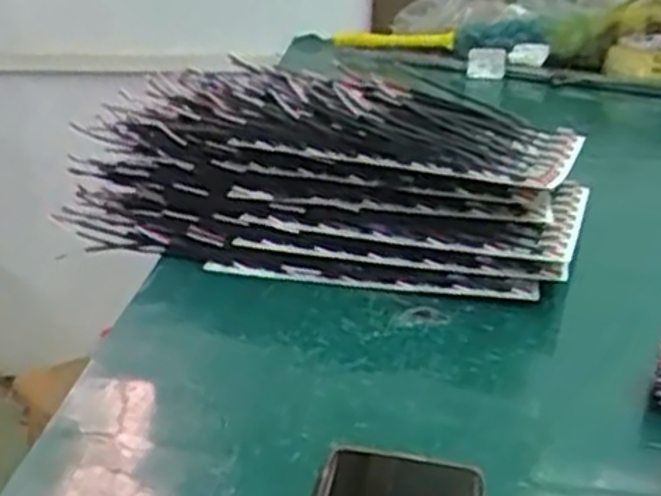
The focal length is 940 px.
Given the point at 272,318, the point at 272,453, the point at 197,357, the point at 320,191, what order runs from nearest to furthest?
the point at 272,453
the point at 197,357
the point at 272,318
the point at 320,191

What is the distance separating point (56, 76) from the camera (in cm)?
141.6

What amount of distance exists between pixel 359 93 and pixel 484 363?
0.296 m

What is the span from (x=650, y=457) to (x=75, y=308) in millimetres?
1230

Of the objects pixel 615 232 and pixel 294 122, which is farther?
pixel 615 232

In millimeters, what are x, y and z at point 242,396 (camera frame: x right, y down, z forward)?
(-50, 84, 524)

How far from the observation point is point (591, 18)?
1167mm

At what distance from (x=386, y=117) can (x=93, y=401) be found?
0.358m

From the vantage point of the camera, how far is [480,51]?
1.206 metres

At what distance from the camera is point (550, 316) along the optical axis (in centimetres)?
63.1

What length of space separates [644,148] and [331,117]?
561 mm

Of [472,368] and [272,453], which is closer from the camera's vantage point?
[272,453]

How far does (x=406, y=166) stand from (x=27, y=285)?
111.4 centimetres

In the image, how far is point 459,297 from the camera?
64.4 cm

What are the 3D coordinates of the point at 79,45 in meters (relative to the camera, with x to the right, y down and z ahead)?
(-0.413, -0.332, 1.551)

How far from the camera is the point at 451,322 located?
619 millimetres

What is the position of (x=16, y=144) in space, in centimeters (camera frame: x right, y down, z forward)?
(-50.5, -16.7, 149.8)

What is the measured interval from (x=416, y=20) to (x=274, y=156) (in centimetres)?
66.4

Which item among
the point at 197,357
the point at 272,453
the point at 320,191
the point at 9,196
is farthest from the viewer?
the point at 9,196

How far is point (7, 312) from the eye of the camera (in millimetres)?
1648

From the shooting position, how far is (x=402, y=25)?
4.357 ft

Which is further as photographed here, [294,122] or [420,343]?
[294,122]

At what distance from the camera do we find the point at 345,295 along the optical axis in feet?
2.120
